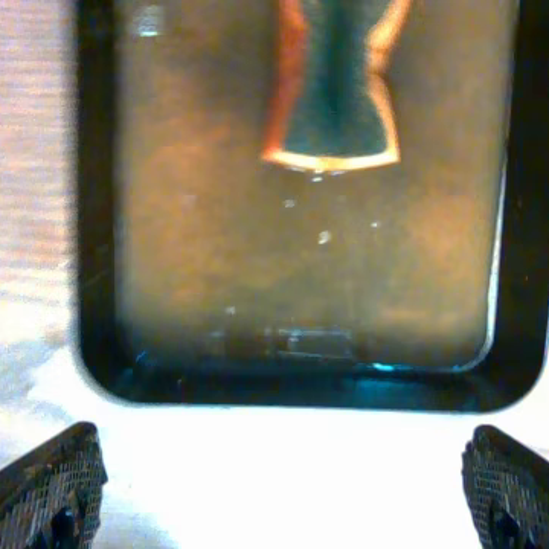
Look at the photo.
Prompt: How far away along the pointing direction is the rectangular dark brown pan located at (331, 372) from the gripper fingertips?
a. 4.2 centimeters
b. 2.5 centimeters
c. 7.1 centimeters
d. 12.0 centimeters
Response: d. 12.0 centimeters

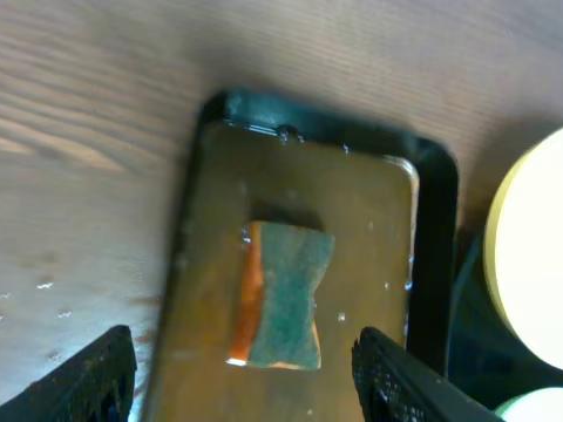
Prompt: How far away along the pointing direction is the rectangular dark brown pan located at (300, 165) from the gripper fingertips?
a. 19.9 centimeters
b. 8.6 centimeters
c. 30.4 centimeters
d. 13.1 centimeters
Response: a. 19.9 centimeters

